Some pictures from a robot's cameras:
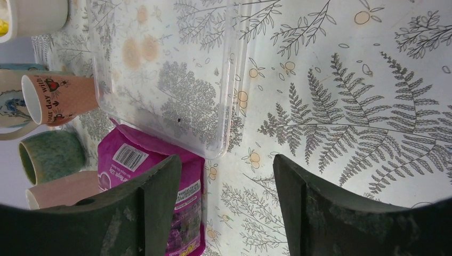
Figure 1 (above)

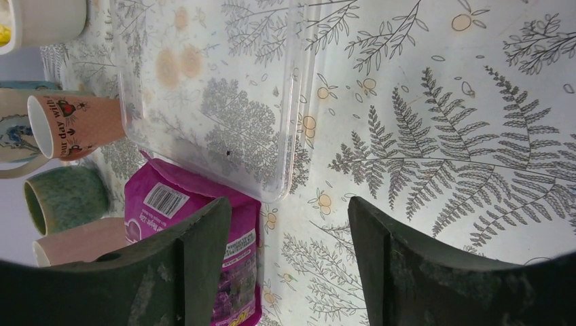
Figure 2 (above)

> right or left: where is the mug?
left
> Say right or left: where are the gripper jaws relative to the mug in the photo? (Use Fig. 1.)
right
